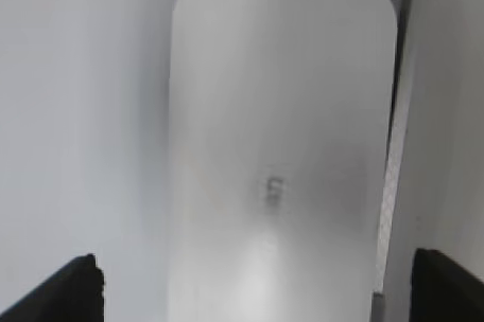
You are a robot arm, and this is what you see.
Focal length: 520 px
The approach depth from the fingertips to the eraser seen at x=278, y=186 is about 4 cm.
